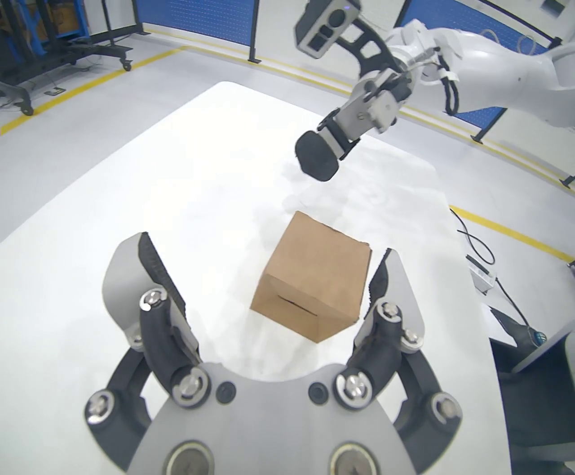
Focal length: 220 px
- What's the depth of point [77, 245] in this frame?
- About 218 mm from the camera.
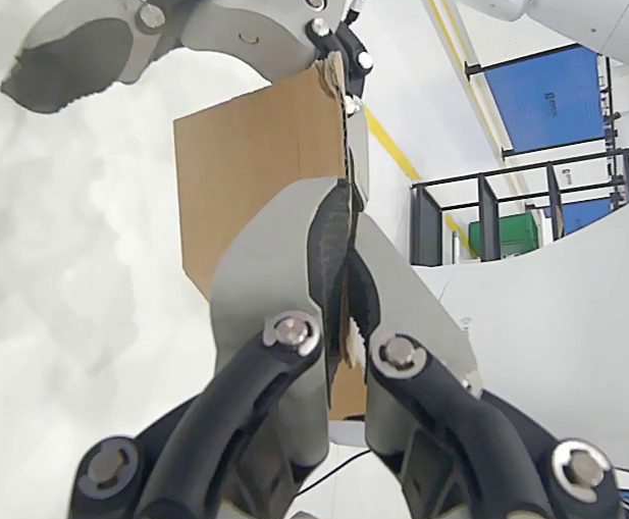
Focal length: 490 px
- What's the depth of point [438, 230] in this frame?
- About 2699 mm from the camera.
